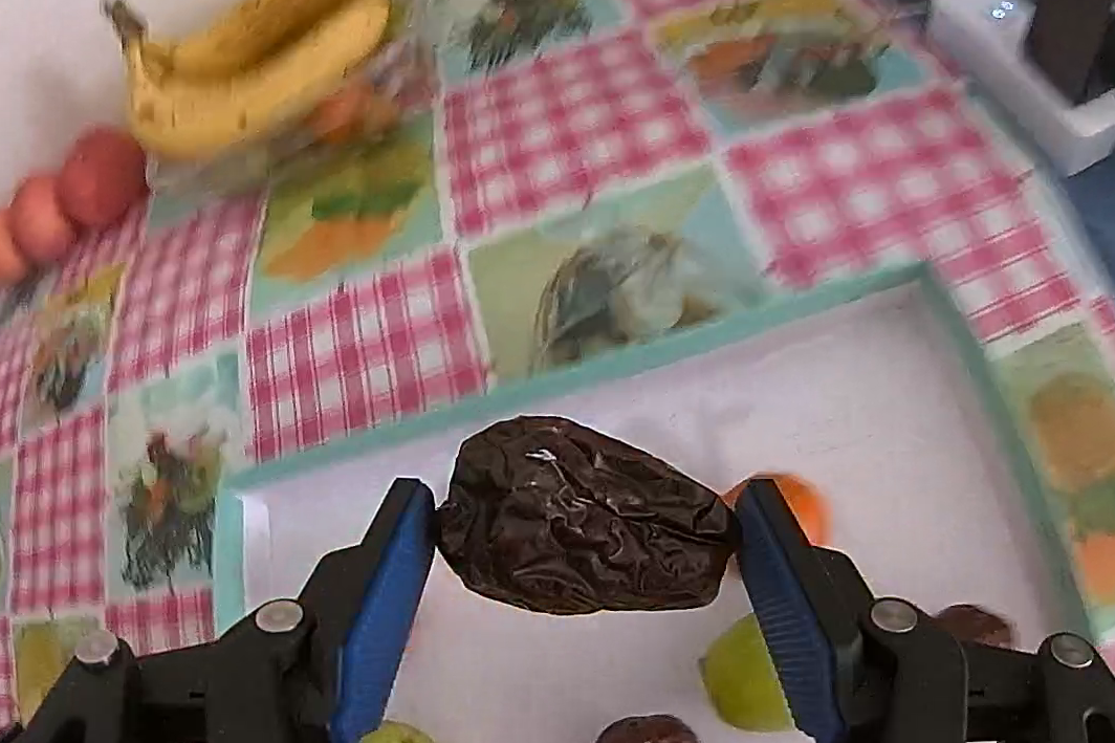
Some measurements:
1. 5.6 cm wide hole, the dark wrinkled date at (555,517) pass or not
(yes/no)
Yes
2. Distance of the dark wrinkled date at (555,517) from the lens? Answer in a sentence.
The dark wrinkled date at (555,517) lies at roughly 10.4 cm from the camera.
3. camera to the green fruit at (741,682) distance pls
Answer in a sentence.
The range from the camera to the green fruit at (741,682) is 15.5 cm.
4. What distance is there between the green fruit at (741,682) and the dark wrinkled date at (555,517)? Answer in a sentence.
distance from the green fruit at (741,682) to the dark wrinkled date at (555,517) is roughly 9.7 cm
